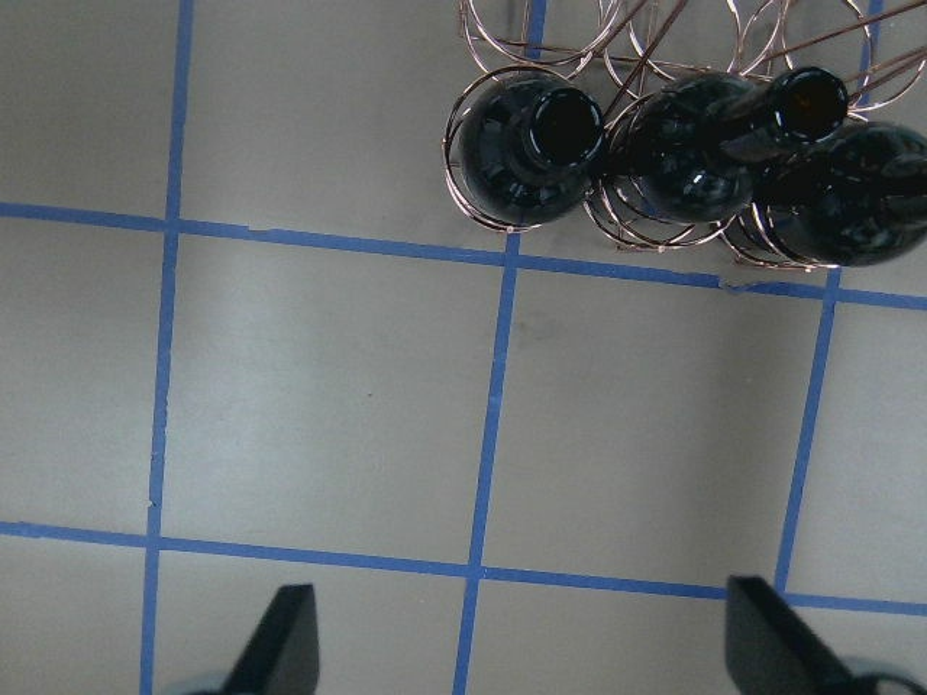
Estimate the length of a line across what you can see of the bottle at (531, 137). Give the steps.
Actual span ≈ 7.2 cm
Opposite edges: (531, 71), (531, 223)
Span in the image = 223 − 71 = 152 px
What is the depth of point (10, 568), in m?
0.513
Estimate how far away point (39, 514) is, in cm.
50.8
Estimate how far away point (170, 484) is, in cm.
50.6
